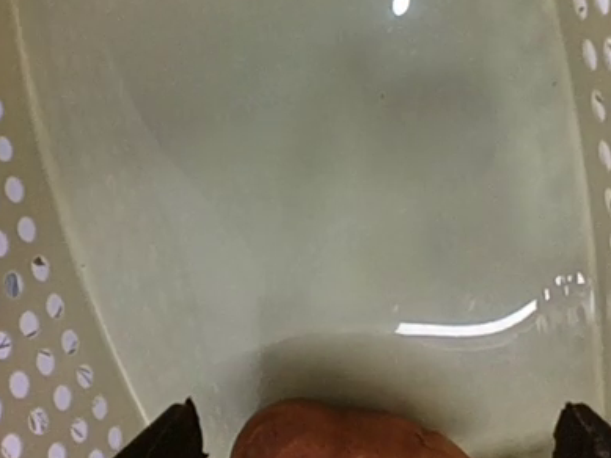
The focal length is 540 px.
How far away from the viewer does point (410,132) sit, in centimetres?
16.4 centimetres
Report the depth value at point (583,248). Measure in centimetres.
16.5 centimetres
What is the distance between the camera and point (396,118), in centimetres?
16.3 centimetres
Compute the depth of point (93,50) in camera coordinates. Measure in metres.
0.174 metres
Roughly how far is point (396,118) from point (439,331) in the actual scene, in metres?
0.076 metres
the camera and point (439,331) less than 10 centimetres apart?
no
